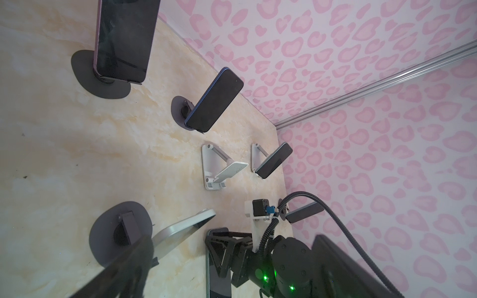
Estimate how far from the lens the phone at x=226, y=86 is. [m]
0.350 m

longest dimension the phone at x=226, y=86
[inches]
5.7 in

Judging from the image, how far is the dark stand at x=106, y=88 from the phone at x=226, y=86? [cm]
21.5 cm

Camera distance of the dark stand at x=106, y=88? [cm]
29.1 cm

